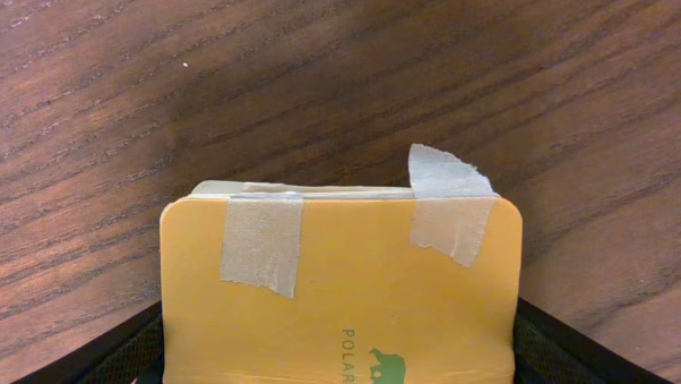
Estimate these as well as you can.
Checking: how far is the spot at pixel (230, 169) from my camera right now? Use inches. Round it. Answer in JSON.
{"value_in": 4}
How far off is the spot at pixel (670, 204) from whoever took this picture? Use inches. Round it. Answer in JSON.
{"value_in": 4}
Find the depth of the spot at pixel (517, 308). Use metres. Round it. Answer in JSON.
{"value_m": 0.08}
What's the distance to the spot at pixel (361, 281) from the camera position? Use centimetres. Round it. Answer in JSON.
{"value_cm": 8}
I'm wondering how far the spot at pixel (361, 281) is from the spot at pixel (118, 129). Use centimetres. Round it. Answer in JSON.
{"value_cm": 7}
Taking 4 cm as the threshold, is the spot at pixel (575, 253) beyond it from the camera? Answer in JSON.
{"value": true}
